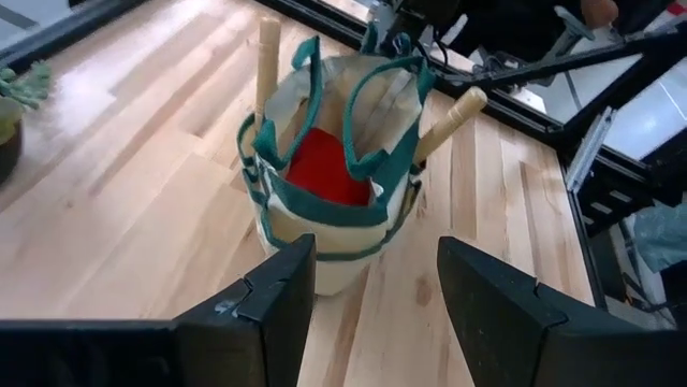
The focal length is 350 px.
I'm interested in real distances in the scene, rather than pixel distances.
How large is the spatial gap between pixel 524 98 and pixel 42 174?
0.80m

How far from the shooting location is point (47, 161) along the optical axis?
0.31 metres

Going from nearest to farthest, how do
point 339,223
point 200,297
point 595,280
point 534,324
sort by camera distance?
point 534,324 → point 339,223 → point 200,297 → point 595,280

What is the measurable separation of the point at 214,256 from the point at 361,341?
0.16 metres

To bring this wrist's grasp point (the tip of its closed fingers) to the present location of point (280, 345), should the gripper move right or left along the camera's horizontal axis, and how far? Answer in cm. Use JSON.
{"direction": "left", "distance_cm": 2.3}

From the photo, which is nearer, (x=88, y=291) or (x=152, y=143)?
(x=88, y=291)

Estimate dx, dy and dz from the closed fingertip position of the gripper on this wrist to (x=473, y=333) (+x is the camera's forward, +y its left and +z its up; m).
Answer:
(-0.027, -0.021, -0.014)

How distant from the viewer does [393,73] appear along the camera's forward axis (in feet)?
1.07

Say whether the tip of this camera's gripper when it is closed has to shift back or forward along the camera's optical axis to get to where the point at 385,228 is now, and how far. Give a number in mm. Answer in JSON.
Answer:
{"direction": "forward", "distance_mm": 137}

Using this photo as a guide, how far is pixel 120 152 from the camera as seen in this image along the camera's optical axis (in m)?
0.34

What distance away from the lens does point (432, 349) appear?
1.118ft

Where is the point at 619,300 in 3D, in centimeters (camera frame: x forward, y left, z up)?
(187.3, -149.3, -56.7)

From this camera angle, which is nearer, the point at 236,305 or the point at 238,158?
the point at 236,305

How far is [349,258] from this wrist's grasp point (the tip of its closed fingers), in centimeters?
13.9

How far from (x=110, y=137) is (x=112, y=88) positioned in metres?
0.07

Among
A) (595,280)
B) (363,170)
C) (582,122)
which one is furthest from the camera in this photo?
(582,122)

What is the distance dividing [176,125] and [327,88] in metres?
0.18

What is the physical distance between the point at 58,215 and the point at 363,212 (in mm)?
259

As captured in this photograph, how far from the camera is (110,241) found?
0.29m

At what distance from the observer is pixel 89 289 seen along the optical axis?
265 millimetres

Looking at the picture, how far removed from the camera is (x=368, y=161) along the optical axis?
0.25 m

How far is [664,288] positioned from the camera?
6.434ft

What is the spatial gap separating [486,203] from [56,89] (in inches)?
21.25

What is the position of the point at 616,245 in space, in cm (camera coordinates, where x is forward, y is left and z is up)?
(219.6, -173.0, -31.5)

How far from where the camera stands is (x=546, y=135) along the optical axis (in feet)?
2.16

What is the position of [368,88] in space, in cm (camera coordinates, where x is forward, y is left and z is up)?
(33.3, -2.2, 10.3)

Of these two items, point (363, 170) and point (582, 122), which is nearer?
point (363, 170)
